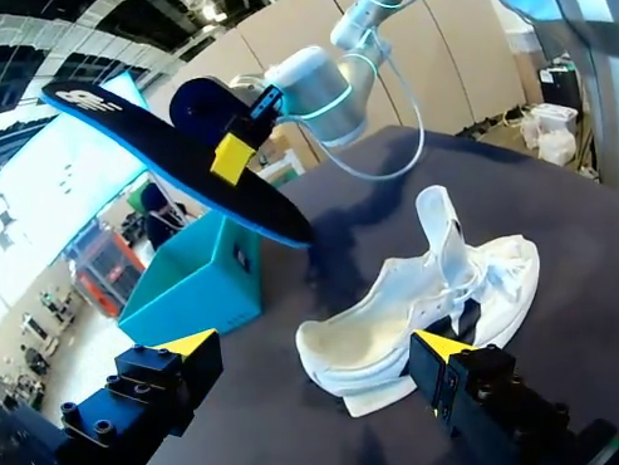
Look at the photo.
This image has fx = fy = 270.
Measured in 3D, the distance from point (x=199, y=109) to the insole @ (x=156, y=158) is 138 mm.
Measured in 3D, the distance from point (x=215, y=434) to point (x=123, y=186) is 1389 mm.
Measured in 3D, the distance from point (x=301, y=431) to point (x=347, y=434) is 58 mm.
Measured in 3D, the distance from point (x=301, y=142) to point (x=136, y=230) is 5694 mm.
The image puts point (x=199, y=109) at a depth of 239 mm.
